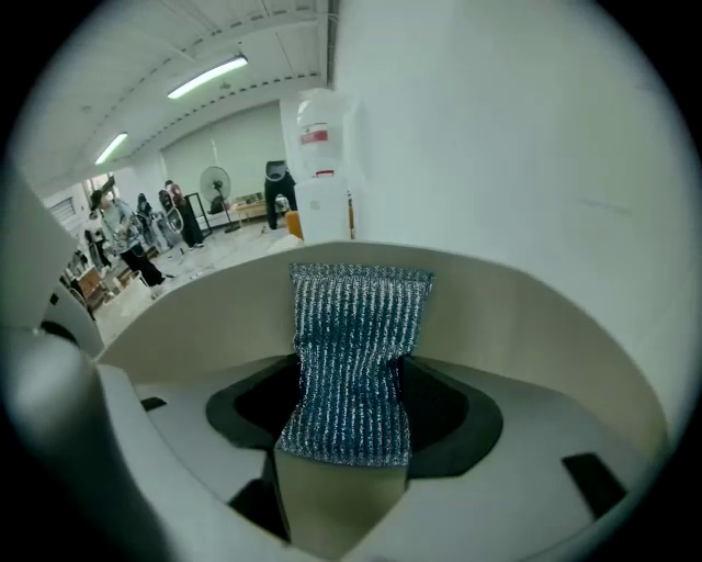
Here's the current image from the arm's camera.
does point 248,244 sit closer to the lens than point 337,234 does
No.
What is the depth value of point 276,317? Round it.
4 in.
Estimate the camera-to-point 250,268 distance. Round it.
4 in.
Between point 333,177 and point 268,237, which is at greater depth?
Point 268,237.
